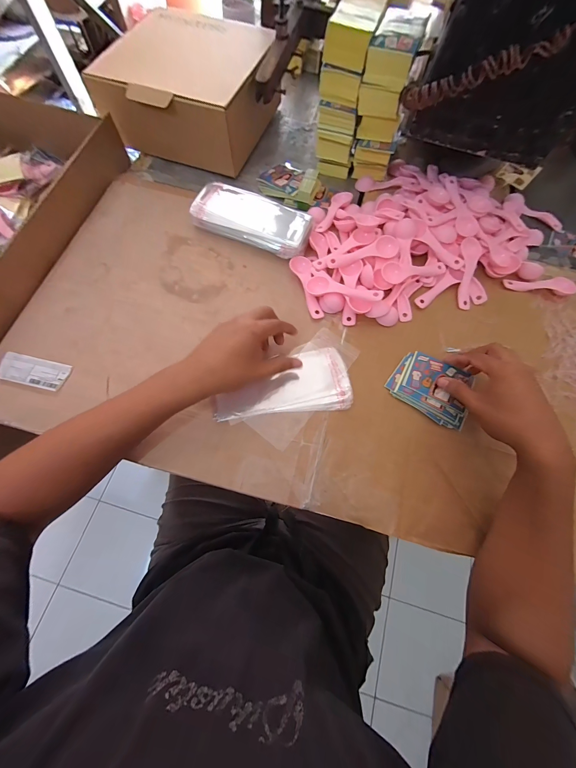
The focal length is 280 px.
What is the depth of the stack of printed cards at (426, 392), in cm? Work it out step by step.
Opposite edges: (385, 383), (465, 415)
Real span across the view ≈ 12.3 cm
Apparent span = √((465 - 385)² + (415 - 383)²) = 86 px
Distance = focal length × real span / apparent span = 280 × 12.3 / 86 = 40.0 cm
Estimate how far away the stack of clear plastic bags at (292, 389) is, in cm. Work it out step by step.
Opposite edges: (215, 398), (351, 383)
Real span across the view ≈ 19.3 cm
Apparent span = √((351 - 215)² + (398 - 383)²) = 137 px
Distance = focal length × real span / apparent span = 280 × 19.3 / 137 = 39.4 cm
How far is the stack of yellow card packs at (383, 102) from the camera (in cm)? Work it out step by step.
Opposite edges: (406, 8), (360, 178)
Real span across the view ≈ 29.1 cm
Apparent span = √((406 - 360)² + (178 - 8)²) = 176 px
Distance = focal length × real span / apparent span = 280 × 29.1 / 176 = 46.3 cm
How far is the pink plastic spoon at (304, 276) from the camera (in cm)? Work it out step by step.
Opposite edges: (296, 256), (322, 317)
Real span across the view ≈ 10.4 cm
Apparent span = √((322 - 296)² + (317 - 256)²) = 66 px
Distance = focal length × real span / apparent span = 280 × 10.4 / 66 = 44.1 cm
